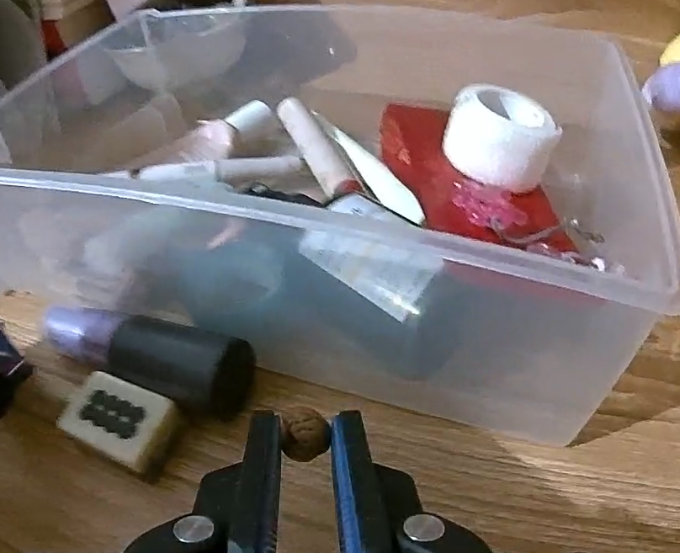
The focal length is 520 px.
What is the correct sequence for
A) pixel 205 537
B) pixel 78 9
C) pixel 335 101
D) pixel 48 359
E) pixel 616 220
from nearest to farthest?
pixel 205 537 → pixel 616 220 → pixel 48 359 → pixel 335 101 → pixel 78 9

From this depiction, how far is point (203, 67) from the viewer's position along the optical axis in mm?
273

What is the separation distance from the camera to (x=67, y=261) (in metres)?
0.169

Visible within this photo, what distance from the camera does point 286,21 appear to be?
9.33 inches

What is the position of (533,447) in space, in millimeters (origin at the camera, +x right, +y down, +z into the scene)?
(61, 52, 147)

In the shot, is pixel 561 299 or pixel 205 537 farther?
pixel 561 299

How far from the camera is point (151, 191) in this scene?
12.4 centimetres

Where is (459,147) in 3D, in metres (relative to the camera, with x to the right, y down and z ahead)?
(0.042, -0.045, 0.177)

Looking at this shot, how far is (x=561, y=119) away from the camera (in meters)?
0.228

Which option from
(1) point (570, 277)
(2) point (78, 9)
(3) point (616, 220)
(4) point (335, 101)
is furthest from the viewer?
(2) point (78, 9)

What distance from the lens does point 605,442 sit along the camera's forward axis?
0.145 meters

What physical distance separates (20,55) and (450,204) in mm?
298

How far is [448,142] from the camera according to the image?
0.604 ft

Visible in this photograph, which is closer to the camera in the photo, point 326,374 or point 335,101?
point 326,374

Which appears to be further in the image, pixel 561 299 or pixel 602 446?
pixel 602 446

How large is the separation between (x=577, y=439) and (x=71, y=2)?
367 mm

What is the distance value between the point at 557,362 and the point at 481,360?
2.0 centimetres

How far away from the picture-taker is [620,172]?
16.0cm

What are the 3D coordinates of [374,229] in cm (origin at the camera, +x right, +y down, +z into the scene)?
(0.7, -1.0, 10.8)

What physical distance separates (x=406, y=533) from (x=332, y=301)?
0.222 ft

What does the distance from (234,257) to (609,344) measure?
0.095 meters

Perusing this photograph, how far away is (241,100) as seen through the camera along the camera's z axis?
0.282 metres

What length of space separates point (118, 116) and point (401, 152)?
6.41 inches
